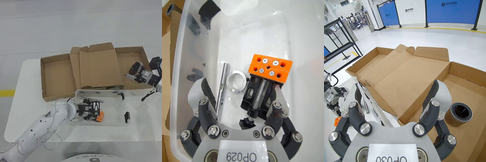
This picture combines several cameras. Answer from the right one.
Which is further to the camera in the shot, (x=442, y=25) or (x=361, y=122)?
(x=442, y=25)

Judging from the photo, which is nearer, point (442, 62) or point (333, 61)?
point (442, 62)

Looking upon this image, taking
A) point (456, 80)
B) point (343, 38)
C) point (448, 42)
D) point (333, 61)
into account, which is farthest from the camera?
point (343, 38)

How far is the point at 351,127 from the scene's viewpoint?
27.9 cm

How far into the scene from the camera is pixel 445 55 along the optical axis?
338mm

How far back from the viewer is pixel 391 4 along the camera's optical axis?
8.782ft

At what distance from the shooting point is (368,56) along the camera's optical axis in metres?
0.57

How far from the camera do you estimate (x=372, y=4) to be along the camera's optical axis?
3030mm

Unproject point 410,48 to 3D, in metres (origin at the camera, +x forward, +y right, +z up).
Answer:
(0.463, 0.027, 0.197)

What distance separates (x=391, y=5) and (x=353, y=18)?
9.980ft

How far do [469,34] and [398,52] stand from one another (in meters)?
2.23

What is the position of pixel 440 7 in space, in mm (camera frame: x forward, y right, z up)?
(1940, 976, 1984)

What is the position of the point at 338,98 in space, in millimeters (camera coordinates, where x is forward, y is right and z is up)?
(281, -287, -76)

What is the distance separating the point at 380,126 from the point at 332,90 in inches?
13.38

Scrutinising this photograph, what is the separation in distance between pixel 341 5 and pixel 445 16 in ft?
18.57

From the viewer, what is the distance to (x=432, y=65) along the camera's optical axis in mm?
348

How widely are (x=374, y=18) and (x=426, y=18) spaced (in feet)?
9.21

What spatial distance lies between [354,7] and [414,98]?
6.71 m

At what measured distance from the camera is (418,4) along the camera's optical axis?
2.20 metres

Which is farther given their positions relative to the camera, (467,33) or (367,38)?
(367,38)

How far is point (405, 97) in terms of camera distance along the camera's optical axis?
26.8cm

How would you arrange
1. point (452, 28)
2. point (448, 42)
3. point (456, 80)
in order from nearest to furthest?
point (456, 80), point (448, 42), point (452, 28)

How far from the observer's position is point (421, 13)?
2.37 metres
